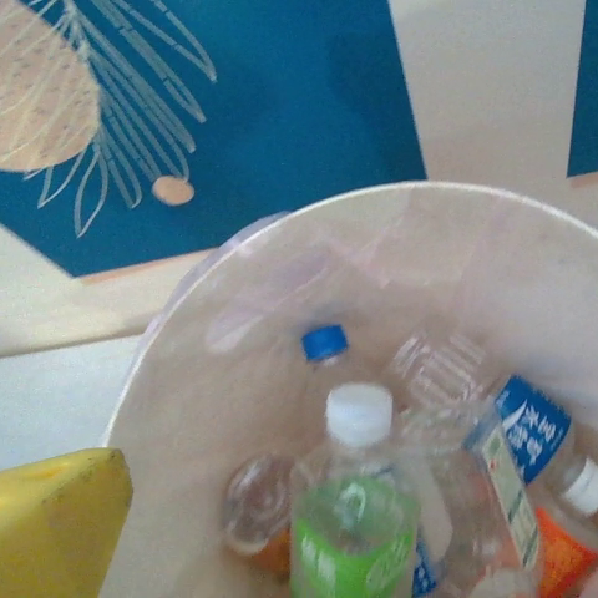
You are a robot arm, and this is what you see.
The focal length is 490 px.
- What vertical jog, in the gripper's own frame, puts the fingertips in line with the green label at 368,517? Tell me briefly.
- Move 12.8 centimetres down.
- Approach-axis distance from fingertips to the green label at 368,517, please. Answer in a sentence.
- Moving straight along its axis, the tool tip reaches the level of the green label at 368,517 after 9.4 centimetres.
